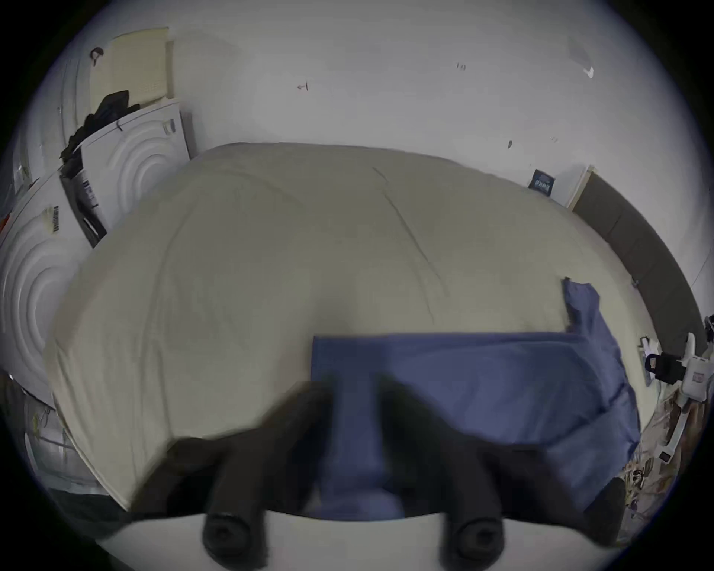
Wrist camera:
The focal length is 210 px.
**Question:** Check whether the spot at x=251, y=250 lies at a greater depth than the shirt at x=482, y=379.
**Answer:** yep

**Question:** Between the shirt at x=482, y=379 and the spot at x=251, y=250, what's the distance? Tell me briefly.
**Answer:** Close to 13.5 inches.

**Question:** depth from camera for the spot at x=403, y=345
Tell me briefly.
**Answer:** The depth is 8.3 inches.

**Question:** I want to know how far the spot at x=301, y=168 is from the camera. Tell me briefly.
**Answer:** Somewhere near 19.6 inches.

**Question:** Between the spot at x=213, y=323 and the spot at x=228, y=215, how much farther out is the latter? Tell me briefly.
**Answer:** The spot at x=228, y=215 sits 5.3 inches further back.

**Question:** Depth of the spot at x=402, y=364 from the viewer? Tell me briefly.
**Answer:** 7.6 inches or so.

